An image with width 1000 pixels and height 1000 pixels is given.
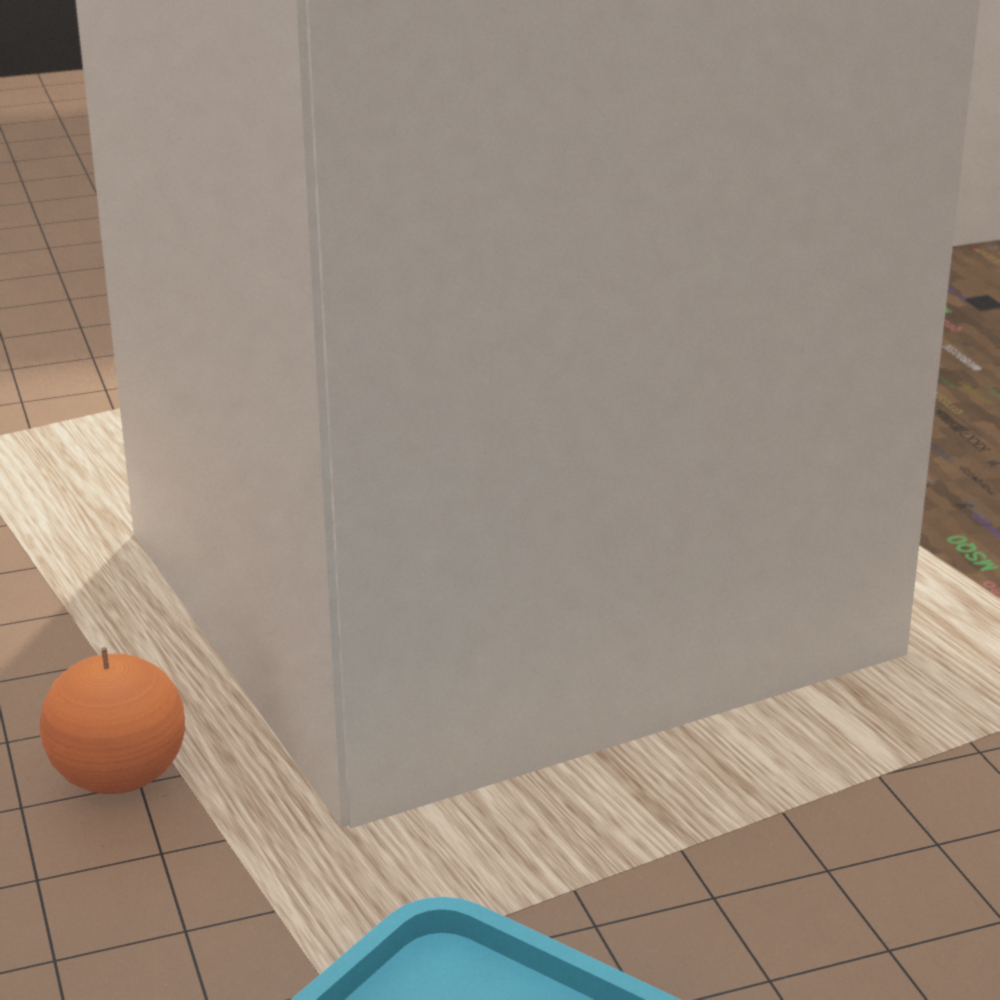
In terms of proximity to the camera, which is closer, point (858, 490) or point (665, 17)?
point (665, 17)

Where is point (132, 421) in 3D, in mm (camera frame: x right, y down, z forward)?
(-193, -41, 1038)

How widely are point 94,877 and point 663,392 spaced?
0.32 m

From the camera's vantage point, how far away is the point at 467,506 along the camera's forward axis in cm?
81.6

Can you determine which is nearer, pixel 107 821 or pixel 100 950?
pixel 100 950

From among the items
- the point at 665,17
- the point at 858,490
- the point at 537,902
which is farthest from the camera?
the point at 858,490

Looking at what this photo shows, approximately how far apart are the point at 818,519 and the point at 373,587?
22.6 cm

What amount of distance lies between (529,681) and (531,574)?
2.16 inches

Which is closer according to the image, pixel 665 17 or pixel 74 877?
pixel 665 17

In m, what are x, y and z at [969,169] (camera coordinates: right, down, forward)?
(0.772, -0.543, 3.240)

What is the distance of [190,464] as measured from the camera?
953 mm

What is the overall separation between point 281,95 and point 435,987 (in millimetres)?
346

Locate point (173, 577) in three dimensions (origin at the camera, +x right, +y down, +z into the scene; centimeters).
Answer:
(-17.1, 4.1, 103.3)

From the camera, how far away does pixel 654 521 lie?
0.87 metres

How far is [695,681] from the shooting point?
92.2 cm

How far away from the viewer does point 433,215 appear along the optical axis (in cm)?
75.0

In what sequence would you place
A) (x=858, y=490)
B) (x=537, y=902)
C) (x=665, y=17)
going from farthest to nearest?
1. (x=858, y=490)
2. (x=537, y=902)
3. (x=665, y=17)

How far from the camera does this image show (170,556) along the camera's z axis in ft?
3.38

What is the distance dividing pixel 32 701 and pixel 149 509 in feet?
0.46

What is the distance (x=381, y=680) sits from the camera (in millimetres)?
835

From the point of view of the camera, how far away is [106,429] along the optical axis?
3.965ft

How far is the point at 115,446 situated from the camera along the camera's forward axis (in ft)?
3.90

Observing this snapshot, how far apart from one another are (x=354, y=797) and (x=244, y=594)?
12.0 centimetres
